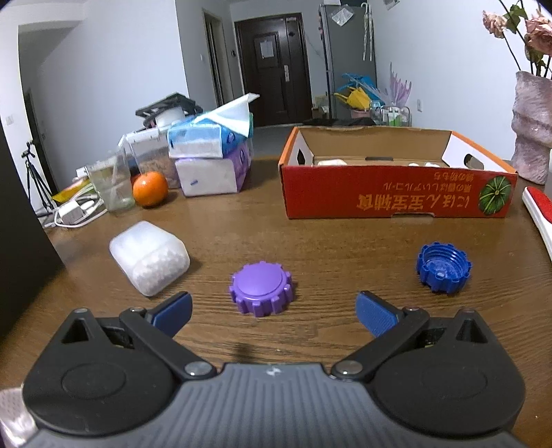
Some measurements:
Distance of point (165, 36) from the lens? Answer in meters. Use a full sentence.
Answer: From the viewpoint of this photo, point (165, 36) is 1.90 meters away.
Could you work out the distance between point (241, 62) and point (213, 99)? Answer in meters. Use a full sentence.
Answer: In the real scene, point (241, 62) and point (213, 99) are separated by 1.52 meters, point to point.
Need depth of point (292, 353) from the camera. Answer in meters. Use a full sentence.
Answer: Looking through the camera, point (292, 353) is about 0.17 meters away.
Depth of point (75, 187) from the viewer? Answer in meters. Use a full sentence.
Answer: Point (75, 187) appears at a camera distance of 0.49 meters.
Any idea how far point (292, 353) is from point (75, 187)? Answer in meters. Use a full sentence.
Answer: A string stretched from point (292, 353) to point (75, 187) would measure 0.63 meters.
